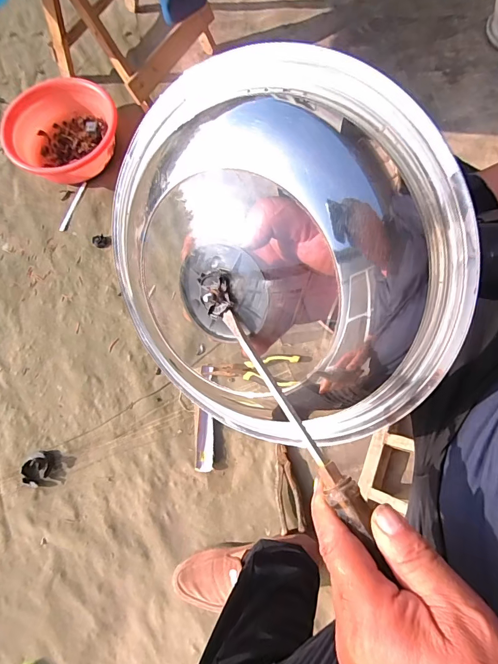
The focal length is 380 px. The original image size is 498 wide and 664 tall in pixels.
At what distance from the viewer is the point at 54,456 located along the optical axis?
2.388 ft

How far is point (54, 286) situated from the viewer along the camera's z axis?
824 millimetres

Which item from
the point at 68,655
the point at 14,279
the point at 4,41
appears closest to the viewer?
the point at 68,655

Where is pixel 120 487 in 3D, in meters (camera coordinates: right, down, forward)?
(-0.245, 0.297, 0.716)

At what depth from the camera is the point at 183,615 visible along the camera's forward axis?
2.155 ft

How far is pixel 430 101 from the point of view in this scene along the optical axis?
0.908 metres

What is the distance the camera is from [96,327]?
31.57 inches

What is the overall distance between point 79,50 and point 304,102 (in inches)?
43.18

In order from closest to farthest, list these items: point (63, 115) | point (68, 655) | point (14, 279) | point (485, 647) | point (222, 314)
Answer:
point (485, 647) < point (222, 314) < point (68, 655) < point (14, 279) < point (63, 115)

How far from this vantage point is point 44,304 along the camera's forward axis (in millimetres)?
815

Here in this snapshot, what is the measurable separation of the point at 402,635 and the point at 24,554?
748mm

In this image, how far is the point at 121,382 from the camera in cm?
77.2

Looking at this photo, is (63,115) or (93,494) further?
(63,115)

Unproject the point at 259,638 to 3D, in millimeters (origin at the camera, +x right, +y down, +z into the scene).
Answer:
(11, 334, 410)

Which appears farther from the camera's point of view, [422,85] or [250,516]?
[422,85]

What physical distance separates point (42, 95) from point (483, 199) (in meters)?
0.985

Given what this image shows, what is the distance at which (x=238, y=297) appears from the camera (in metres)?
0.252

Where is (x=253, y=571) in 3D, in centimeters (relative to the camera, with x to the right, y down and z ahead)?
(0.7, 34.4, 54.3)

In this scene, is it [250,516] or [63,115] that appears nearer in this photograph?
[250,516]

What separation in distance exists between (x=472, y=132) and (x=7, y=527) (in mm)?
1272

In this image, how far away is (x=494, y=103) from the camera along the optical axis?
90.6cm

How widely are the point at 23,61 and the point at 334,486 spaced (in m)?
1.300

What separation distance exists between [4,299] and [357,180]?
0.834 metres
